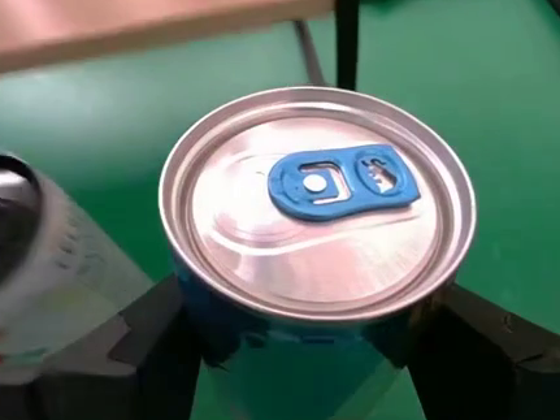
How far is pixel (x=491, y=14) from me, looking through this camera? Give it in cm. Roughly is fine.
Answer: About 37 centimeters
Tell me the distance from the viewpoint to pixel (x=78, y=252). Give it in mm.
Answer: About 140 millimeters
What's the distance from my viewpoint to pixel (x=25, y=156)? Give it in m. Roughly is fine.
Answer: About 0.33 meters
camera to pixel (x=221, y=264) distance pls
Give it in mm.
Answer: About 65 millimeters
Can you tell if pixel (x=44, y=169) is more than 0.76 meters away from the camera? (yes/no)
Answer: No
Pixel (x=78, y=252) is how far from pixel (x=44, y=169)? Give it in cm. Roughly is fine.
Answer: About 22 centimeters
